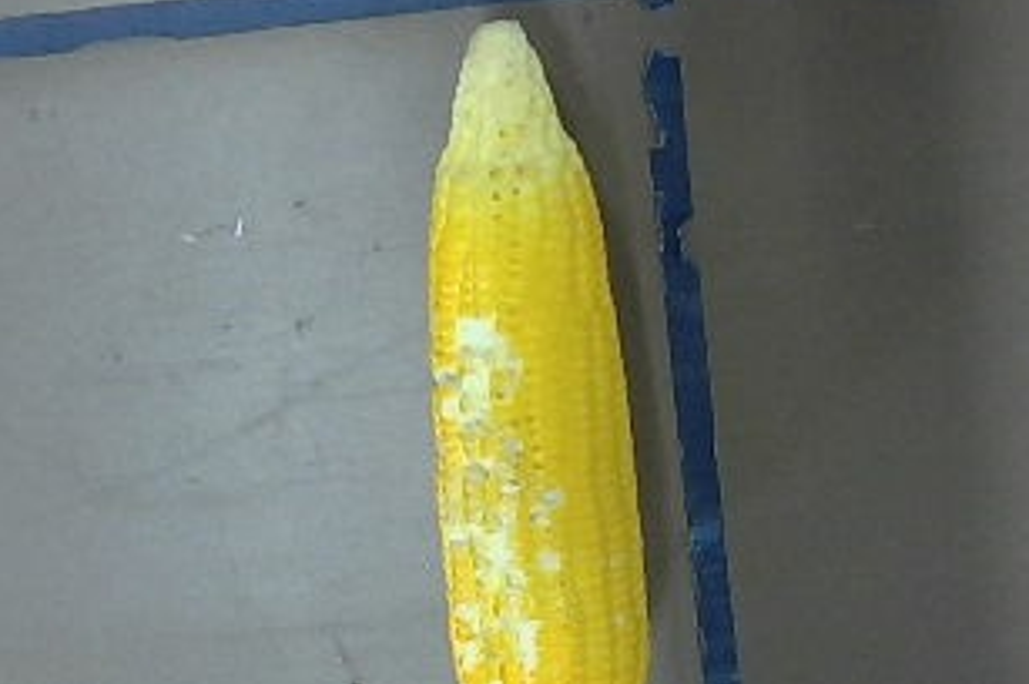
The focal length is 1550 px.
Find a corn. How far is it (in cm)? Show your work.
Position in the image: (534, 447)
Endpoints: (432, 392), (622, 374)
Apparent size = √((622 - 432)² + (392 - 374)²) = 191 px
Physical size ≈ 4.8 cm
Depth = focal length · physical size / apparent size = 1550 · 4.8 / 191 = 39.0 cm
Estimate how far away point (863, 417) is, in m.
0.426
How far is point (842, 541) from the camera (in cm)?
43.7
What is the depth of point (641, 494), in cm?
43.3
